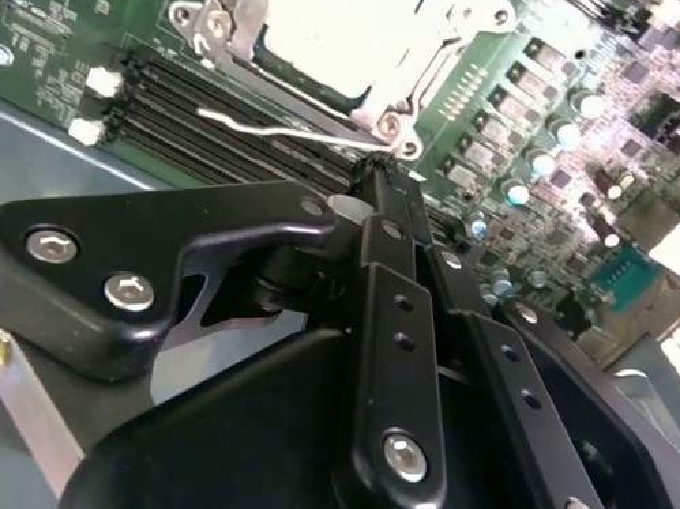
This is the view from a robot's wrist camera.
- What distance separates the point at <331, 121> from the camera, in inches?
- It's about 7.9 in away.
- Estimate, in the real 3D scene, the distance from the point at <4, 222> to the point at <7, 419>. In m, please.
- Roughly 0.030 m in a straight line.
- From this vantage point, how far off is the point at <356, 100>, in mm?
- I'd say 193 mm.
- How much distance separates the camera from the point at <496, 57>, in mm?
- Estimated at 189 mm.
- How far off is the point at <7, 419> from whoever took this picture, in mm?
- Depth: 81 mm.
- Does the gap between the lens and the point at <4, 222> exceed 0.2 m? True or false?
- false
